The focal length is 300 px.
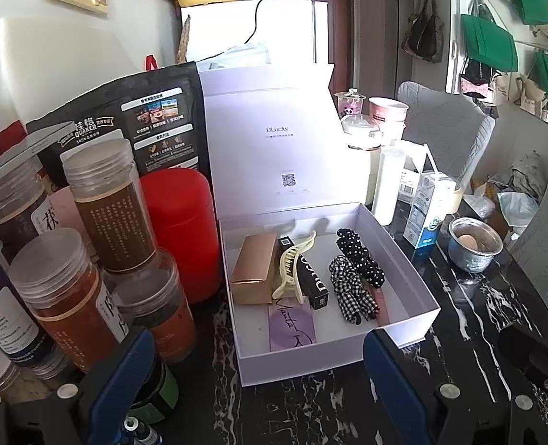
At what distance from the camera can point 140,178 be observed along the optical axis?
0.321m

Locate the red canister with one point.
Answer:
[180,231]

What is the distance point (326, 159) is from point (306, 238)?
5.12 inches

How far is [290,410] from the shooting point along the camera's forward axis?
248mm

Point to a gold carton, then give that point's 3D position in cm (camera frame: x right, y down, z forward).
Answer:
(252,267), at (-2.5, 5.3, 34.4)

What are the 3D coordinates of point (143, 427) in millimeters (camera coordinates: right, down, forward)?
(-106, 167, 181)

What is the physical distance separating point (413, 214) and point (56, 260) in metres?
0.466

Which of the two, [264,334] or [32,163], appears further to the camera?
[264,334]

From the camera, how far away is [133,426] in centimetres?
17.2

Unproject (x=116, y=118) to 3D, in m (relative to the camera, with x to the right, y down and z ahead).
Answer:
(-0.194, -0.135, 0.315)

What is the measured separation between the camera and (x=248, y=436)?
223mm

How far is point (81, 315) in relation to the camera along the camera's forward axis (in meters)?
0.152

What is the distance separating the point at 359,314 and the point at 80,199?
0.322m

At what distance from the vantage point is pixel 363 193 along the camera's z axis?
0.511 meters

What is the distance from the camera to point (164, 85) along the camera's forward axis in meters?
0.345

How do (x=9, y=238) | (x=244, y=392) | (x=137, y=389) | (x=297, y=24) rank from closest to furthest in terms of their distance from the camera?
(x=137, y=389) → (x=9, y=238) → (x=244, y=392) → (x=297, y=24)

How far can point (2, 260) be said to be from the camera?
5.21 inches

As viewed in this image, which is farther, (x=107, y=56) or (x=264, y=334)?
(x=107, y=56)

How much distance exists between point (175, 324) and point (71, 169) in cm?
17.3
